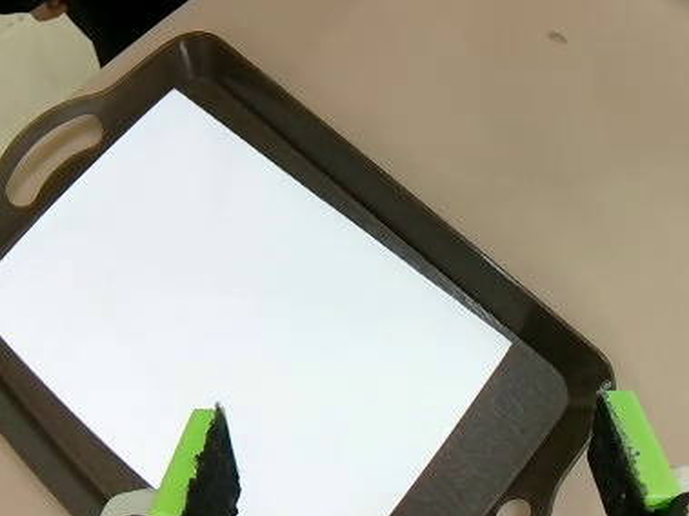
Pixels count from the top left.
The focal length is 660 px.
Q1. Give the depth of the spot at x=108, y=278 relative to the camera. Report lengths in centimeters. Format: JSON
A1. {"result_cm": 41.0}

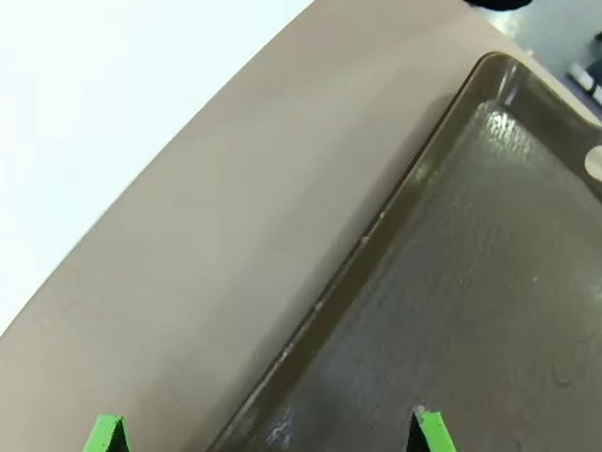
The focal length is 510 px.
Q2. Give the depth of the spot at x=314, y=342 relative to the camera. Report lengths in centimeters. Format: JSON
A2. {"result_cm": 23.9}

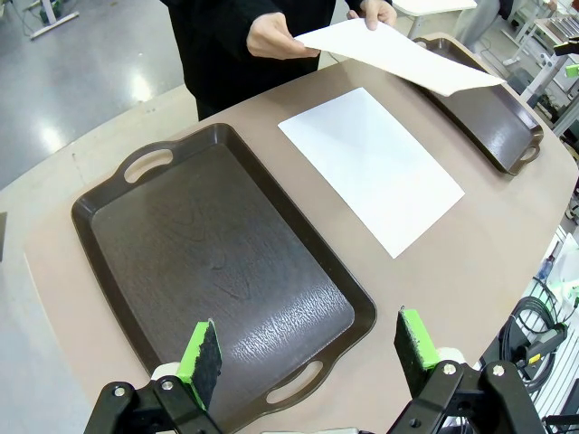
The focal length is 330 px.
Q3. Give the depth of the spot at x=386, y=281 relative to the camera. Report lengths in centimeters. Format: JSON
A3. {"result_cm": 46.1}

